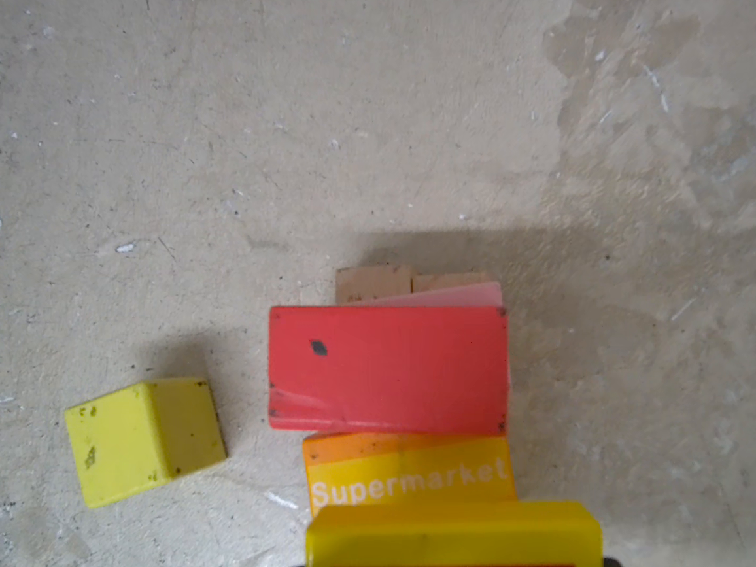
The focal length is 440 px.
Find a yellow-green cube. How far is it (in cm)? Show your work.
Location: (144, 435)
Endpoints: (126, 388), (161, 483)
Span in the image = √((161 - 126)² + (483 - 388)²) = 101 px
Actual span ≈ 2.8 cm
Depth = focal length × actual span / span in the image = 440 × 2.8 / 101 = 12.2 cm
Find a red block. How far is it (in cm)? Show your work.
Location: (367, 367)
Endpoints: (269, 370), (507, 371)
Span in the image = √((507 - 269)² + (371 - 370)²) = 238 px
Actual span ≈ 6.0 cm
Depth = focal length × actual span / span in the image = 440 × 6.0 / 238 = 11.1 cm
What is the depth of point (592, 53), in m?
0.147
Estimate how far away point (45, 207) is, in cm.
17.0
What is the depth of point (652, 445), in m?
0.142
